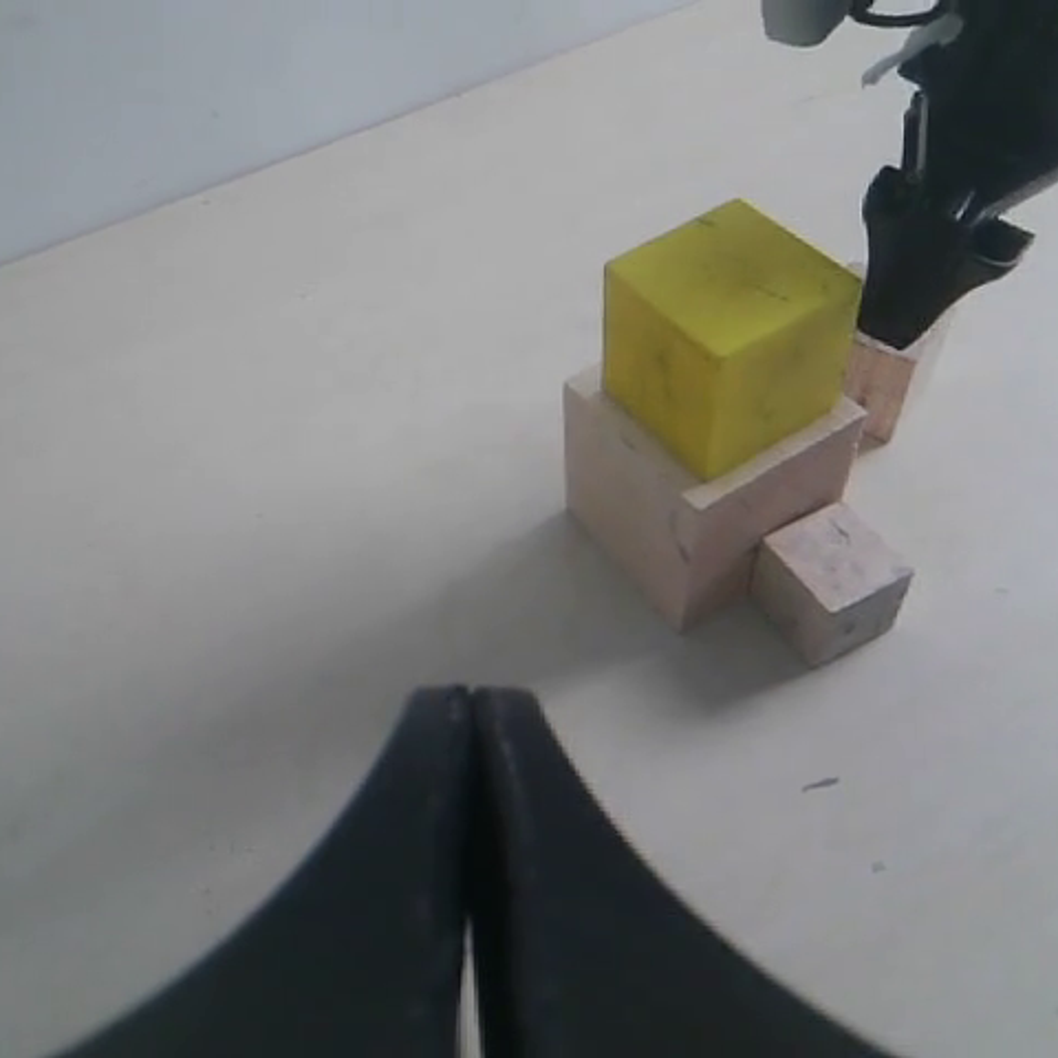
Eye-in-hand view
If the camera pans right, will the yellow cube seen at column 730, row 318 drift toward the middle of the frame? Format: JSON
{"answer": "yes"}
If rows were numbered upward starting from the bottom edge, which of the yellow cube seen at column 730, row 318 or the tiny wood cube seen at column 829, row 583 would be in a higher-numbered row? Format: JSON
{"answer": "the yellow cube"}
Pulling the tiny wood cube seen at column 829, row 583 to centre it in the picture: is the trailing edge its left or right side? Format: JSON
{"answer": "right"}
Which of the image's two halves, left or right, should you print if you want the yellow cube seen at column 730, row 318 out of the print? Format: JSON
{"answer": "left"}
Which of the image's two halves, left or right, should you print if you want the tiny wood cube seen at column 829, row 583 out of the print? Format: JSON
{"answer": "left"}
